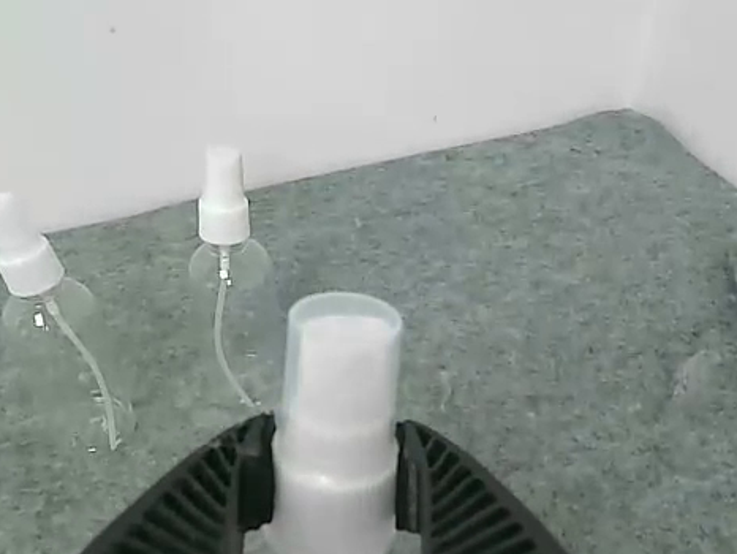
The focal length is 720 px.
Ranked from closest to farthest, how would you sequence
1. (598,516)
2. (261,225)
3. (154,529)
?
(154,529), (598,516), (261,225)

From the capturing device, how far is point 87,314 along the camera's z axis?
0.283 metres

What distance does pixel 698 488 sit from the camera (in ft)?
1.053

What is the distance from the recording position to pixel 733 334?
1.252 feet

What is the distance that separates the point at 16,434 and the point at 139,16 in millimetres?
233

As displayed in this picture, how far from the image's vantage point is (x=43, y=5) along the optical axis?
379 mm

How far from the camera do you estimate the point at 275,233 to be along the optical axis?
17.24 inches

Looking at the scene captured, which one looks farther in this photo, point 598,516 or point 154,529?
point 598,516

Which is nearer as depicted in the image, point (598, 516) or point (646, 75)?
point (598, 516)

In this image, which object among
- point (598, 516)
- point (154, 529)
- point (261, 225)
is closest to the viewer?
point (154, 529)

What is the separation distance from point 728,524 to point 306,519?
260 millimetres

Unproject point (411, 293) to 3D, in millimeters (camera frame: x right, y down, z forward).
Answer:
(24, 9, 397)

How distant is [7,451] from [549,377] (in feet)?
0.875

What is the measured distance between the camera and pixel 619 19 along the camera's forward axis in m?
0.525

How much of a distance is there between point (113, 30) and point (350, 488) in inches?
14.17

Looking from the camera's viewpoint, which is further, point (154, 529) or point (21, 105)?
point (21, 105)

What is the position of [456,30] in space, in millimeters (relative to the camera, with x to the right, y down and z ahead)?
(58, -163, 479)

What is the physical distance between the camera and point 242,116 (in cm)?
46.2

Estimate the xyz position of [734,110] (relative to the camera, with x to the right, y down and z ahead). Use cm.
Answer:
(25.6, -11.7, 51.0)

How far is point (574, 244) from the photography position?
1.419 ft

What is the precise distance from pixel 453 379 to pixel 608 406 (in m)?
0.077

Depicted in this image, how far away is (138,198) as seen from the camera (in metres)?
0.465

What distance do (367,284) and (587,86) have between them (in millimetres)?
268
